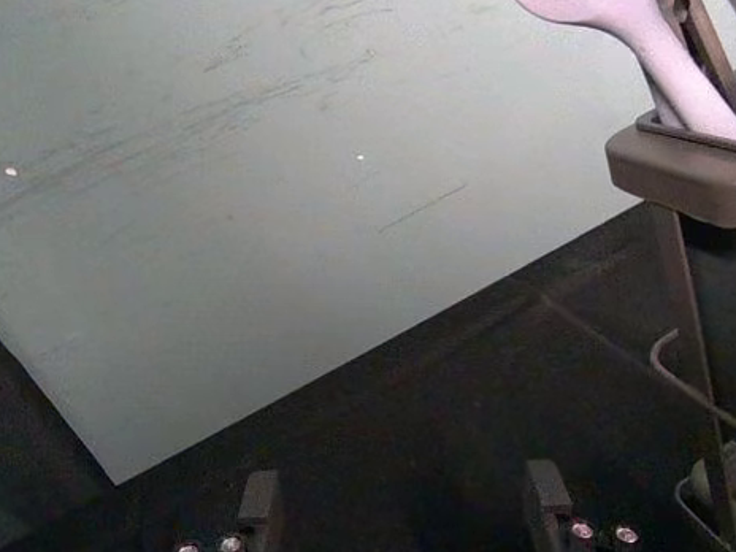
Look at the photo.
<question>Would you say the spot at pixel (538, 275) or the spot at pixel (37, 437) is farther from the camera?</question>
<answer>The spot at pixel (37, 437)</answer>
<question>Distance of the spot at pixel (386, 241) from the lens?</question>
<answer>About 29.2 inches</answer>
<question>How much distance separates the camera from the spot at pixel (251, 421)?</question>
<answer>About 16.5 inches</answer>
